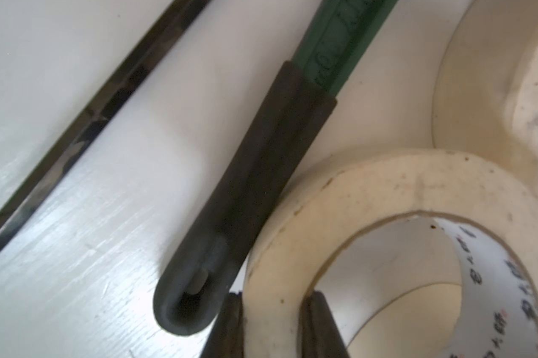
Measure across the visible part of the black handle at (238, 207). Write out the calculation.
Physical size ≈ 10.5 cm
Opposite edges: (168, 330), (310, 81)
Size in the image = sqrt((310 - 168)^2 + (330 - 81)^2) = 287 px
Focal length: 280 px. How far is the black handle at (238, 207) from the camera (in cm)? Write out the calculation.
Distance from the camera = focal length * physical size / size in the image = 280 * 10.5 / 287 = 10.2 cm
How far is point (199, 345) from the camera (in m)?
0.133
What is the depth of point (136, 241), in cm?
11.1
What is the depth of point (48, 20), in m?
0.085
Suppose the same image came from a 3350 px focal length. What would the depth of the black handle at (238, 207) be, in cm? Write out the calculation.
Distance from the camera = focal length * physical size / size in the image = 3350 * 10.5 / 287 = 122.6 cm
